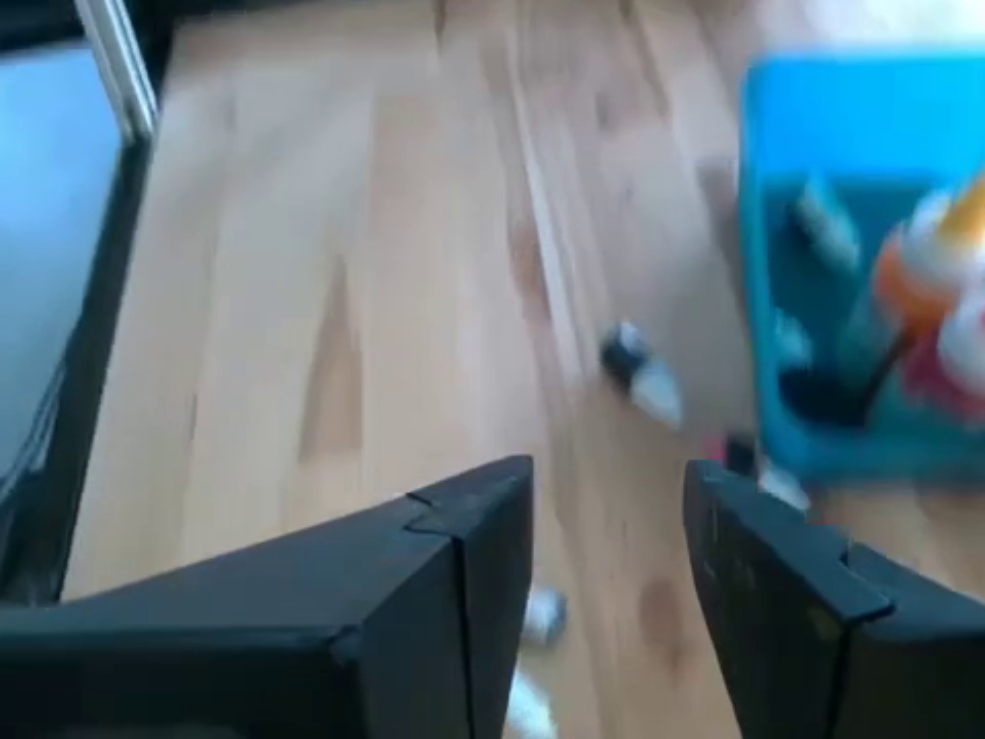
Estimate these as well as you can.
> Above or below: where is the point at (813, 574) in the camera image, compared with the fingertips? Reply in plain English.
In the camera image, the point at (813, 574) is below the fingertips.
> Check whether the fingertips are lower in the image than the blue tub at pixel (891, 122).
Yes.
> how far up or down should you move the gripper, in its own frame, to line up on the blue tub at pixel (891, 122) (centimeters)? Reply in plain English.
The up/down offset of the blue tub at pixel (891, 122) from the tool axis, in the gripper's frame, is 5.6 centimeters up.
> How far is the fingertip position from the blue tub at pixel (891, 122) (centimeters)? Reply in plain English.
The blue tub at pixel (891, 122) sits 29.2 centimeters from the gripper's fingertips.
